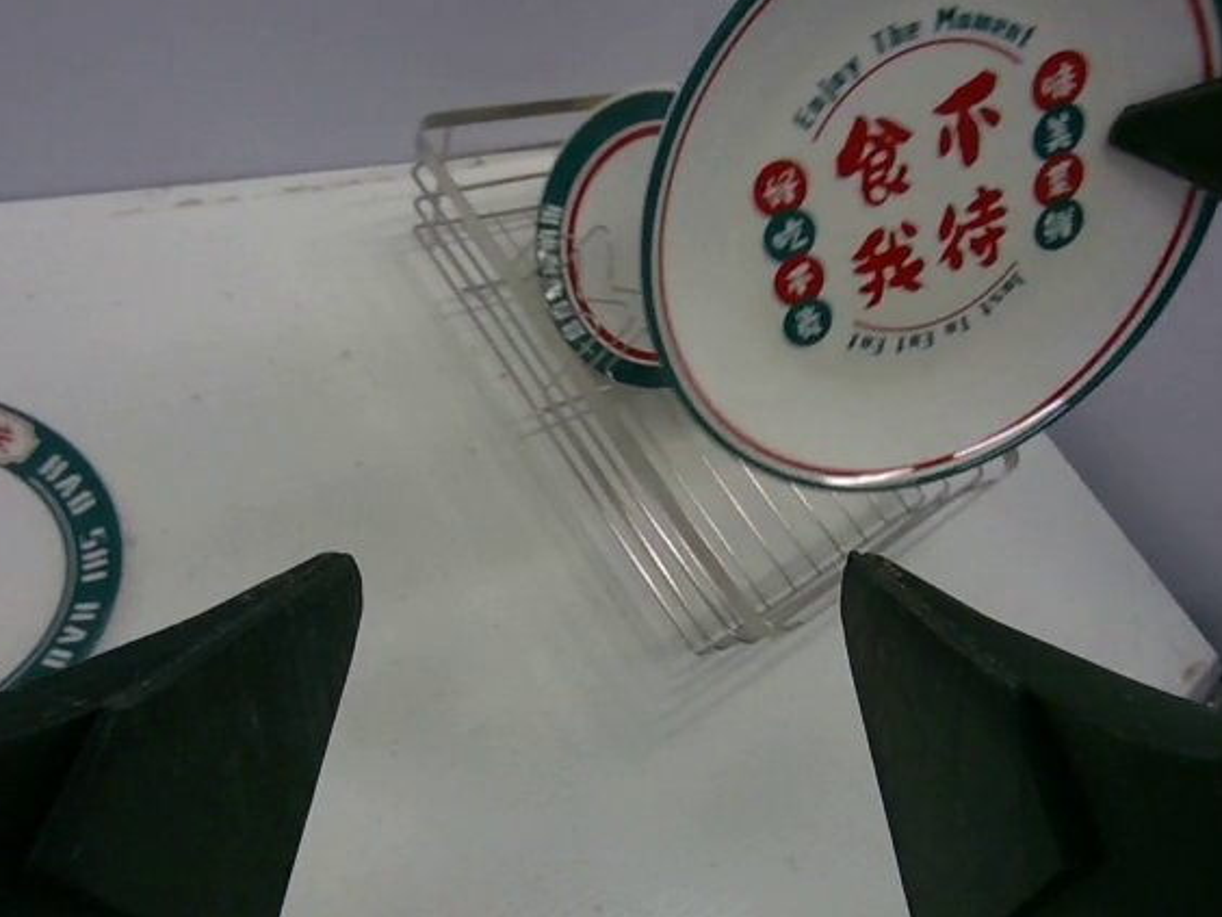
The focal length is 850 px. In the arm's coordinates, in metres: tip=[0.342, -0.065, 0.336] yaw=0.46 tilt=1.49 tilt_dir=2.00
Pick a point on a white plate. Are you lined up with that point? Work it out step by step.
White plate: at (24, 538)
Spot straight below the gripper: (334, 876)
Offset right in the picture: about -0.177 m
Offset up in the picture: about 0.137 m
Picture right, in the arm's axes = (cos(yaw), sin(yaw)) = (cos(0.46), sin(0.46)) = (0.896, 0.444)
Picture up, in the arm's axes = (-sin(yaw), cos(yaw)) = (-0.444, 0.896)
Move = offset right * picture right + offset up * picture up = -0.177 * (0.896, 0.444) + 0.137 * (-0.444, 0.896) = (-0.219, 0.044) m
Target = tip + move = (0.342, -0.065) + (-0.219, 0.044) = (0.123, -0.021) m
Distance to move = sqrt((-0.219)^2 + 0.044^2) = 0.223 m
Lined up (within 0.02 m)? 0.223 >= 0.02, so no
